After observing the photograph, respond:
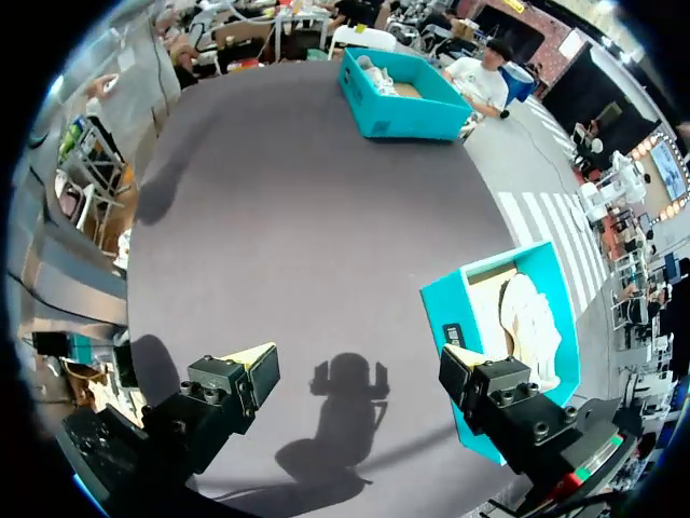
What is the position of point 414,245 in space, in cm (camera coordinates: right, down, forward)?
(11.1, -4.1, 45.7)

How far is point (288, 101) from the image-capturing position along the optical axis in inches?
21.18

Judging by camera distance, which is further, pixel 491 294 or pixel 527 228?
pixel 527 228

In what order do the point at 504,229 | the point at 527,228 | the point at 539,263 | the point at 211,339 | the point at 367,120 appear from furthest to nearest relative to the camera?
the point at 527,228
the point at 504,229
the point at 367,120
the point at 539,263
the point at 211,339

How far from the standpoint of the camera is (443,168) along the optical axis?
0.55 meters

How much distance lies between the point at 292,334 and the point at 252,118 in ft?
1.93

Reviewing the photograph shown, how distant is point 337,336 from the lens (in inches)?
14.85

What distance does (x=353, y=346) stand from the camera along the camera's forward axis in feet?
1.23

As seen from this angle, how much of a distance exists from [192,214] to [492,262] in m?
0.59

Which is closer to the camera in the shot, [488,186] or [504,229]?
[504,229]

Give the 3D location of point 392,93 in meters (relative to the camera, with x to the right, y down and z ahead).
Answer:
(0.092, -0.488, 0.505)

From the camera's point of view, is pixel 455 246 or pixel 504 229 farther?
pixel 504 229

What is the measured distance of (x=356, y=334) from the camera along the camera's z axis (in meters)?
0.38

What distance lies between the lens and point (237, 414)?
63mm

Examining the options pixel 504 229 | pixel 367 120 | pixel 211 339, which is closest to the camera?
pixel 211 339

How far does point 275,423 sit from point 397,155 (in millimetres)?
647

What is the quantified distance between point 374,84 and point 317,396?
0.77 m

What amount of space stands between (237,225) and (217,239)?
51 millimetres

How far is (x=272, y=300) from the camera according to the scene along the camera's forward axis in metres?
0.37

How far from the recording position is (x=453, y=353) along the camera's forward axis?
0.324 ft

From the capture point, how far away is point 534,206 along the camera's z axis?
5.968 feet

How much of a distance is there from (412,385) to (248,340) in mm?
306

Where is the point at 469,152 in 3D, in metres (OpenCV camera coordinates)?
(1.052, -1.087, 1.815)
